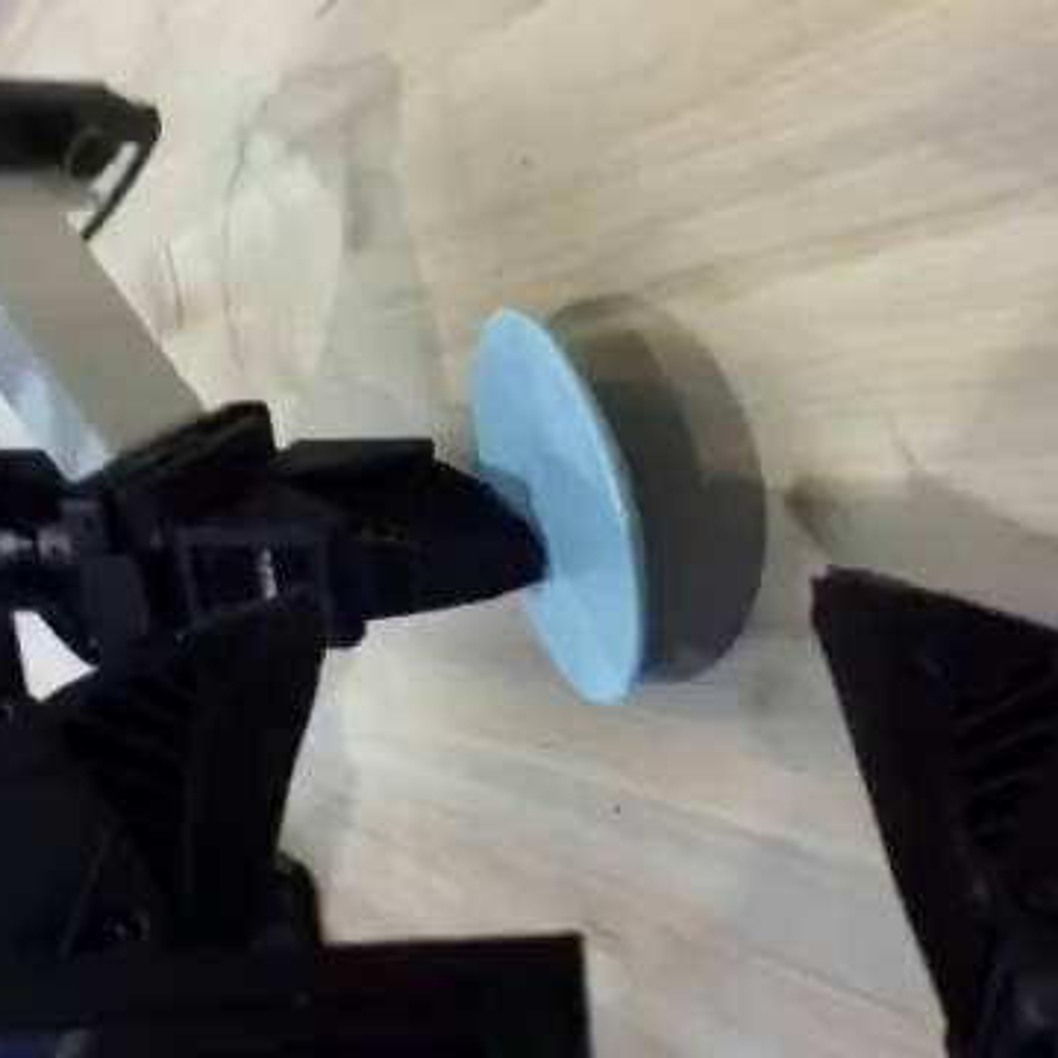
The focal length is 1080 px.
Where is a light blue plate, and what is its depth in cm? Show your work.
Pixel: (553, 468)
Opposite edges: (500, 314), (628, 689)
Apparent size = sqrt((628 - 500)^2 + (689 - 314)^2) = 396 px
Physical size: about 10.8 cm
Depth = focal length * physical size / apparent size = 1080 * 10.8 / 396 = 29.5 cm
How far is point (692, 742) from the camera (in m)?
0.30
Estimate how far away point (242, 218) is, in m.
0.49
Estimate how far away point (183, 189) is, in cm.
54.4
